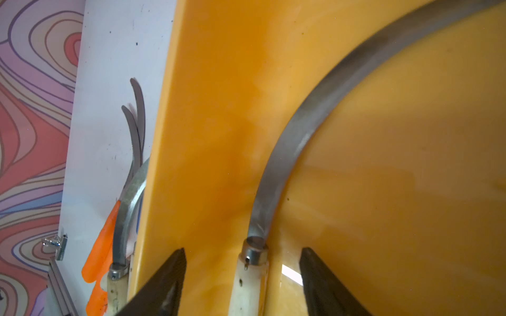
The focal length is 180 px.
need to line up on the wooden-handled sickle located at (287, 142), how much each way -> 2 centimetres right and 5 centimetres up to line up with the wooden-handled sickle located at (287, 142).
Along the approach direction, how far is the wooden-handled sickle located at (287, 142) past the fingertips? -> Roughly 3 centimetres.
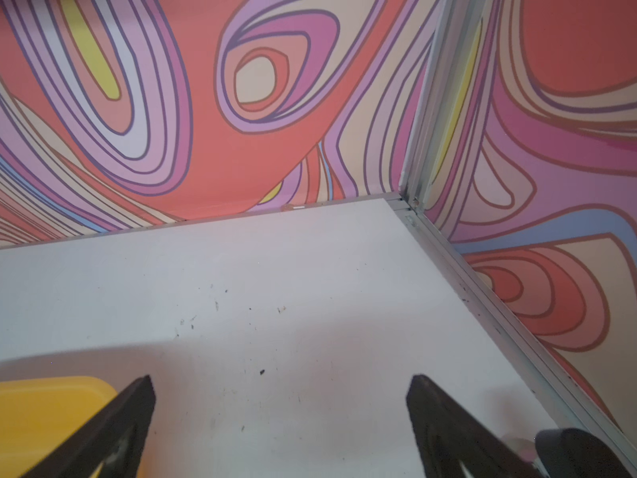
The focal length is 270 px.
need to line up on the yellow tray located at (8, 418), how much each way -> 21 centimetres left and 12 centimetres down to line up with the yellow tray located at (8, 418).
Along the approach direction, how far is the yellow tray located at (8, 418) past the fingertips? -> Roughly 6 centimetres.
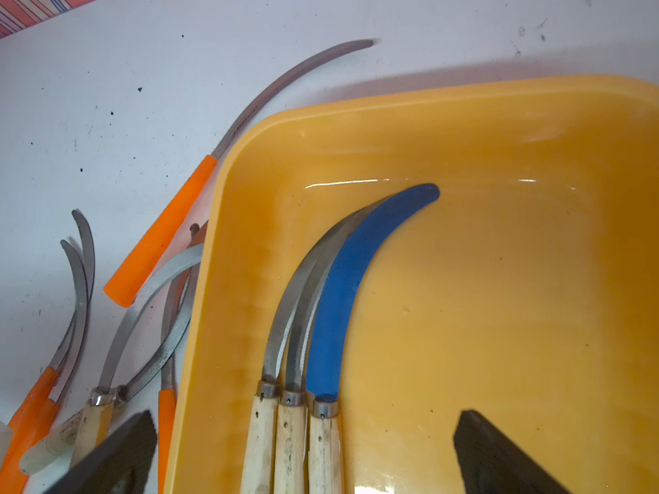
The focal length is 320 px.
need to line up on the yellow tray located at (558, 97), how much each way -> 12 centimetres right and 8 centimetres up to line up with the yellow tray located at (558, 97).
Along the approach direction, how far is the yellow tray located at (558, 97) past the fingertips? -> Roughly 11 centimetres.
